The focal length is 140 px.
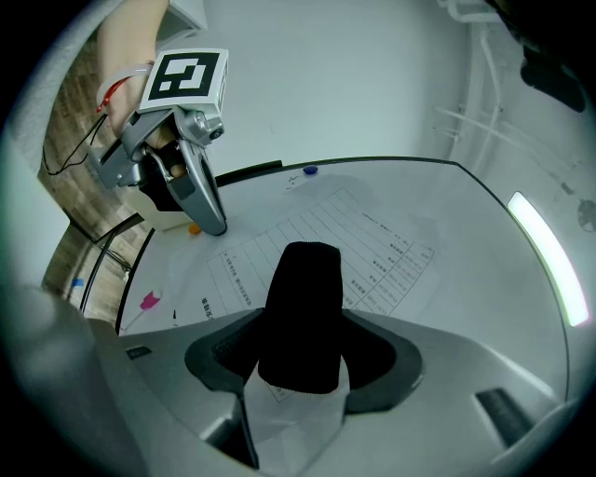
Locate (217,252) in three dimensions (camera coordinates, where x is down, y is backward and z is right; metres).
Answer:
(0.017, -0.163, -0.106)

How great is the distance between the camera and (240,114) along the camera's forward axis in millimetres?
230

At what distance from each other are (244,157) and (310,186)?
18.7cm

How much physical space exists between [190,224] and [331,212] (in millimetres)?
234

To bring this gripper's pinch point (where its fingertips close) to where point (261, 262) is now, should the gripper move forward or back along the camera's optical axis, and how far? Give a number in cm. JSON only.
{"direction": "forward", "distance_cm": 4.1}

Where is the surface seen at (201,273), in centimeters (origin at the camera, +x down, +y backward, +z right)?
(4.0, -14.6, -11.9)

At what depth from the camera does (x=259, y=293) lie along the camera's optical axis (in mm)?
126

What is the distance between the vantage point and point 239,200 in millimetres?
230

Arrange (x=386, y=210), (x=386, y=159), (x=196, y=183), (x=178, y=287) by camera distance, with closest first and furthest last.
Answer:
(x=196, y=183)
(x=178, y=287)
(x=386, y=210)
(x=386, y=159)

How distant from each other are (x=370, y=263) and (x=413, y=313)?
63 mm

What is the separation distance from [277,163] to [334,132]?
0.503 feet

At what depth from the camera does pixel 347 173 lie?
0.806 feet

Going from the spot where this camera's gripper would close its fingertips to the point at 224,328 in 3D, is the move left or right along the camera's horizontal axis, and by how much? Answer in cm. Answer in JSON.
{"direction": "left", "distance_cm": 3.1}

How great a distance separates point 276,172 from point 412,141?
0.400 meters

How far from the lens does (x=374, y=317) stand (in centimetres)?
7.3

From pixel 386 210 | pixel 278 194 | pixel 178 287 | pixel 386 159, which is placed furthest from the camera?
pixel 386 159

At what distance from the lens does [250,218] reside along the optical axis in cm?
19.6

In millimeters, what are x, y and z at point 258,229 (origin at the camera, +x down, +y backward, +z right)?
(-13, -179, -55)

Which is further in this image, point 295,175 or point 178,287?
point 295,175

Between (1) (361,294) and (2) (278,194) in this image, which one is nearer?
(1) (361,294)

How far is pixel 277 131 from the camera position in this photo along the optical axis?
0.871 ft

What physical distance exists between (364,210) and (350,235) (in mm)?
51

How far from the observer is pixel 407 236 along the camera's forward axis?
0.476 ft

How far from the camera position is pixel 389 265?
0.418 feet

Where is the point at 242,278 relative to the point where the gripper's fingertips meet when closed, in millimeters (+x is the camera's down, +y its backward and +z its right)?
(-13, -31, -54)

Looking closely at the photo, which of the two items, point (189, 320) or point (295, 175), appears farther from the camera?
point (295, 175)

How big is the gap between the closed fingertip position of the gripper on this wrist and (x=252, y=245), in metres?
0.089
